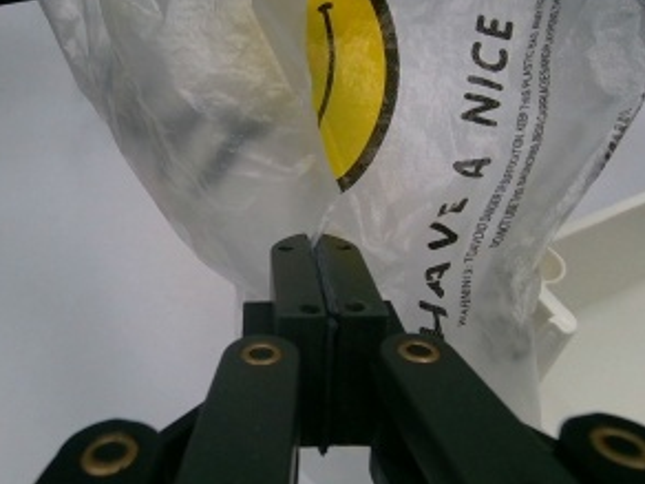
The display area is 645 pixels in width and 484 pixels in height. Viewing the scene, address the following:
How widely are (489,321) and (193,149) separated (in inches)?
3.55

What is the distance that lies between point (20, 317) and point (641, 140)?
0.408 meters

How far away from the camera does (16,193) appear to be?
286mm

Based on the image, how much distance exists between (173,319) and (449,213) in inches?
6.72

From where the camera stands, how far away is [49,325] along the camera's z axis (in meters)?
0.231

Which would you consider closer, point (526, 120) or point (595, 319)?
point (526, 120)

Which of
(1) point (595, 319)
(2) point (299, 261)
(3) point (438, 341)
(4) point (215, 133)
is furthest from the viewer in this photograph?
(1) point (595, 319)

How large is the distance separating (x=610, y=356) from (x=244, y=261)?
7.82 inches

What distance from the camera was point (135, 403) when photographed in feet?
0.693

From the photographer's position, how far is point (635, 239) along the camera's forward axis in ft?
0.716

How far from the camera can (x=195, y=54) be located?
111 mm

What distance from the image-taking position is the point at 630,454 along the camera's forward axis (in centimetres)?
5.9

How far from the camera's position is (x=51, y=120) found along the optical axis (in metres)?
0.331

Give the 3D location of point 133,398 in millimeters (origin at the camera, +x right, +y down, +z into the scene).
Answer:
(-87, 72, 213)

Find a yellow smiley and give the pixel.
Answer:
(350, 76)

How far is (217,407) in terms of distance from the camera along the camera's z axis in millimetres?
60

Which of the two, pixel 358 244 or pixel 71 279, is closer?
pixel 358 244

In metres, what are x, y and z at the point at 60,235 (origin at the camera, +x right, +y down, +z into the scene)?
(-0.154, -0.004, 0.268)
